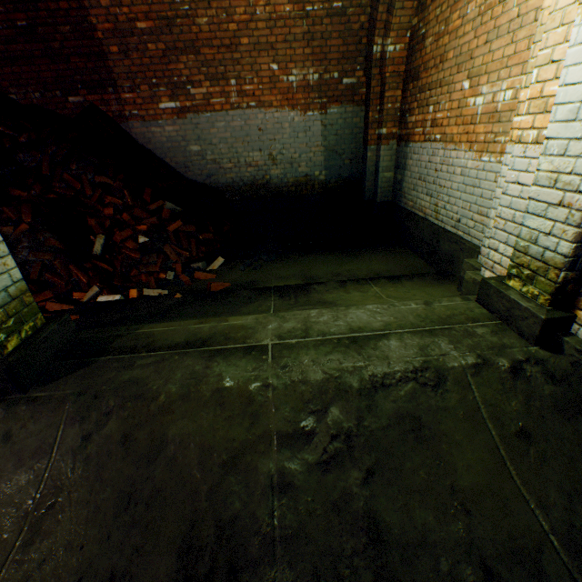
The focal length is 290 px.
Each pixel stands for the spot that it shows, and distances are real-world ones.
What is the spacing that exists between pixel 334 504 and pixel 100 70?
7.05 metres

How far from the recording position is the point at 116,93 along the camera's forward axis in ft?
17.3

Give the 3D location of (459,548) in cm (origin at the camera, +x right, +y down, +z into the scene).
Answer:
(76, 116, 131)

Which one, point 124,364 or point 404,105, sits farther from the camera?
point 404,105

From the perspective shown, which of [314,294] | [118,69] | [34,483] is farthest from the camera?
[118,69]

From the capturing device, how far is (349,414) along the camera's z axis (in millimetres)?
1738

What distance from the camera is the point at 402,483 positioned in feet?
4.99

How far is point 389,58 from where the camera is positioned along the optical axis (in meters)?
4.73

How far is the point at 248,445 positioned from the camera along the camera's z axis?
5.45 ft

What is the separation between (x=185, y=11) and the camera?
463 cm

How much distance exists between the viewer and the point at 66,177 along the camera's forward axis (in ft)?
15.1

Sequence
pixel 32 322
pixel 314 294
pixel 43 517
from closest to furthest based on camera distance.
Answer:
pixel 43 517 < pixel 32 322 < pixel 314 294

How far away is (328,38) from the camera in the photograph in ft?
16.5

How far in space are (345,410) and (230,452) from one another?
2.30ft

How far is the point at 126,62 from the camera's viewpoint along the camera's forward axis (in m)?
5.03

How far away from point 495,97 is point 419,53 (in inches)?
81.2

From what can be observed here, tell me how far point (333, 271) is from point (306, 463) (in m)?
3.14

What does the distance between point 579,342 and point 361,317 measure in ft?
4.50

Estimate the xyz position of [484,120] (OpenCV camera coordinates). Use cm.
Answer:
(208, -184, 313)

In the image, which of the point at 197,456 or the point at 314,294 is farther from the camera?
the point at 314,294

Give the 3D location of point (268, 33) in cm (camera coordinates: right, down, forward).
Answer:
(-38, -436, 492)

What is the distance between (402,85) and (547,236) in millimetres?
4357

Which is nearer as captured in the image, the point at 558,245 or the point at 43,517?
the point at 43,517
